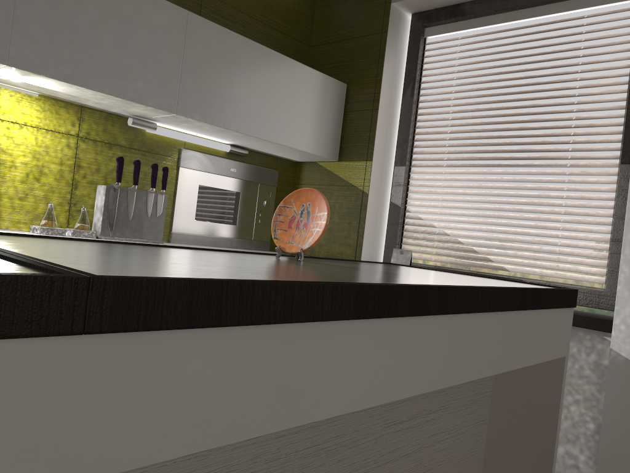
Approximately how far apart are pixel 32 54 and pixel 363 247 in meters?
1.75

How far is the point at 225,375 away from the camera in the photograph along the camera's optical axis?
63 cm

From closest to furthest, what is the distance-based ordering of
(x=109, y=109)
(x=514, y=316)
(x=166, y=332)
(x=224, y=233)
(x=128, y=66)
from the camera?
(x=166, y=332), (x=514, y=316), (x=128, y=66), (x=109, y=109), (x=224, y=233)

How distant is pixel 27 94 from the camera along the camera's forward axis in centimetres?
213

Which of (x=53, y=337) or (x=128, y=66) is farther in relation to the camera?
(x=128, y=66)

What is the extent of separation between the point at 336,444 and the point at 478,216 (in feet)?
5.88

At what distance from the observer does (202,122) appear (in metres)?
2.37

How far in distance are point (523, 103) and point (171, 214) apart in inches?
431

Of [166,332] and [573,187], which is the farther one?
[573,187]

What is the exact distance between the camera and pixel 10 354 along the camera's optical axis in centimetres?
46

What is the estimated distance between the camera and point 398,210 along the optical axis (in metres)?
2.95

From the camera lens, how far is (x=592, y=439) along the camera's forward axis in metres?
2.10

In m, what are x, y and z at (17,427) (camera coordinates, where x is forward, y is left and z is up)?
(0.47, 0.25, -0.16)

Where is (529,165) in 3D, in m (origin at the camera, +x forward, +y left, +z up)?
(2.54, -1.00, 0.33)

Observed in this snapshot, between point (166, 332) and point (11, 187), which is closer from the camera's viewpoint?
point (166, 332)

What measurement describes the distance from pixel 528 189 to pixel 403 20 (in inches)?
47.0

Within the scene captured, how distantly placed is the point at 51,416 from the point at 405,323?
576 mm

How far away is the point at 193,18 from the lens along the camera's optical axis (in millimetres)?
2272

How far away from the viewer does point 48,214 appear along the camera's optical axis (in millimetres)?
2105

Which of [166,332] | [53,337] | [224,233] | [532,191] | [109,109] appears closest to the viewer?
[53,337]

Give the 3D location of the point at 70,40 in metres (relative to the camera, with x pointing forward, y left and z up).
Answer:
(1.91, 0.86, 0.69)

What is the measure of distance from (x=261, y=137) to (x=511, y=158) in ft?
3.92

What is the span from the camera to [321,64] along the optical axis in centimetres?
320
